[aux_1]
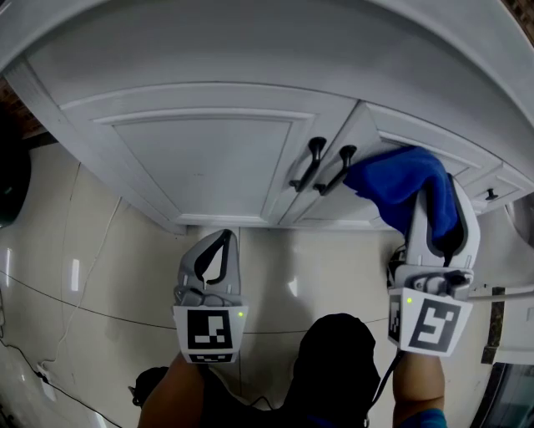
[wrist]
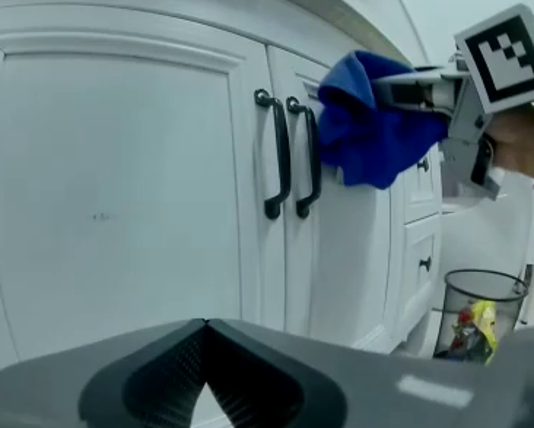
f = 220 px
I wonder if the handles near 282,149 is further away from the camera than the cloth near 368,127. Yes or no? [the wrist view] no
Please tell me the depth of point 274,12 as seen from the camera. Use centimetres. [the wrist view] 21.2
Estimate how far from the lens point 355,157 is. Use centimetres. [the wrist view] 24.1
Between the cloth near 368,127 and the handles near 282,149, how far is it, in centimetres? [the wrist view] 10.8
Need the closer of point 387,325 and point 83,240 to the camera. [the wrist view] point 83,240
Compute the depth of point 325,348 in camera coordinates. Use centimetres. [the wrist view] 6.6
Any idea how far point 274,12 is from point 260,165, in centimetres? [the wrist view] 19.5
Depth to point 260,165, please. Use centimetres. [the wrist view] 19.8
